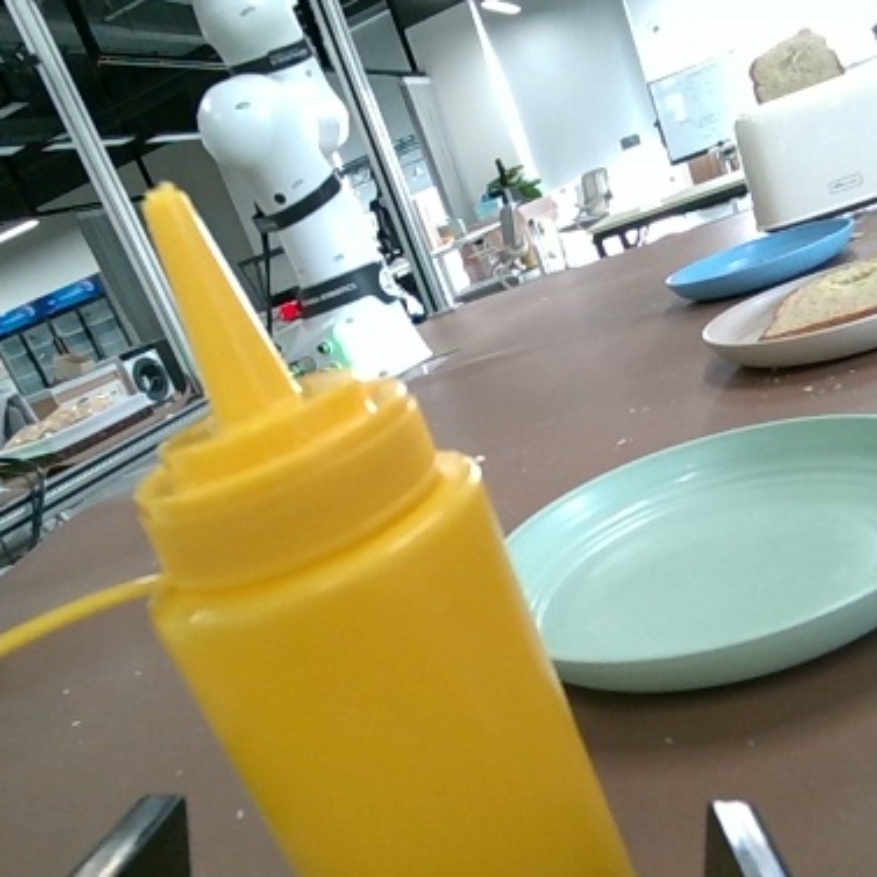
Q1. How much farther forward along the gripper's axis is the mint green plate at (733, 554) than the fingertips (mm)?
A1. 203 mm

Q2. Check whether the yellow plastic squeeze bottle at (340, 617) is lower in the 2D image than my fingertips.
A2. no

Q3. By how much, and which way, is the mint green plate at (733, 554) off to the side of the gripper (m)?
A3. 0.101 m to the right

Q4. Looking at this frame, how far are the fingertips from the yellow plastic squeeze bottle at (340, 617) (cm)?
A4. 7.7 cm

